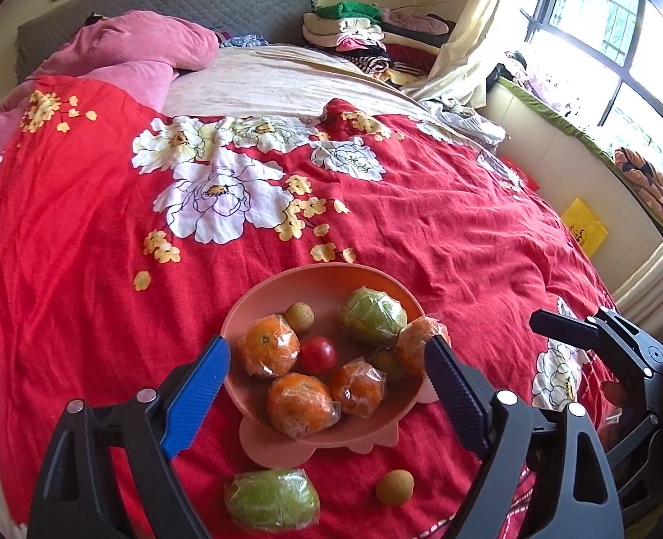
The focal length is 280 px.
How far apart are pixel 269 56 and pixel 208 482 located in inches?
52.93

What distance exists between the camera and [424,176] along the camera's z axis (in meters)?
0.38

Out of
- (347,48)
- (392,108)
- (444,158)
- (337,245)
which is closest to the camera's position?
(337,245)

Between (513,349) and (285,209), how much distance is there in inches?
10.31

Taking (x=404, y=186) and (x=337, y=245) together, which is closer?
(x=337, y=245)

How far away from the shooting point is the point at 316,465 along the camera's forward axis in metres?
0.15

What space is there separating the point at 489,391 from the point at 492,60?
1.96 m

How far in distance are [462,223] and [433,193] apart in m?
0.05

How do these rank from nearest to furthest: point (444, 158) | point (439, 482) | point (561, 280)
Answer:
point (439, 482) < point (561, 280) < point (444, 158)

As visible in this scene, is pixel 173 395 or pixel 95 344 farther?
pixel 95 344

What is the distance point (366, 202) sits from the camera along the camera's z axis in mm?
297

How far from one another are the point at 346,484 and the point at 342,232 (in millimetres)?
211

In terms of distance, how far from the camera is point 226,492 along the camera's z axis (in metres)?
0.11

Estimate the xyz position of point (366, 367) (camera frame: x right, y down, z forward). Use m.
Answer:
(0.023, 0.063, 0.170)

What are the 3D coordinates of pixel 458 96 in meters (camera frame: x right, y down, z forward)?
(0.806, -1.085, 1.368)

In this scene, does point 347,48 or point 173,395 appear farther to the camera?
point 347,48

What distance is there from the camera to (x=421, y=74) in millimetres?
1364

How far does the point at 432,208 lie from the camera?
317 millimetres

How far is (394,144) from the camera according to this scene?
0.41 metres

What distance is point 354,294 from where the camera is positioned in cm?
20.4

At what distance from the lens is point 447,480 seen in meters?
0.15

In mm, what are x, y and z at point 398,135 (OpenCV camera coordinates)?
(117, -233, 434)

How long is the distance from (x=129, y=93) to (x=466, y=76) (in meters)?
1.65
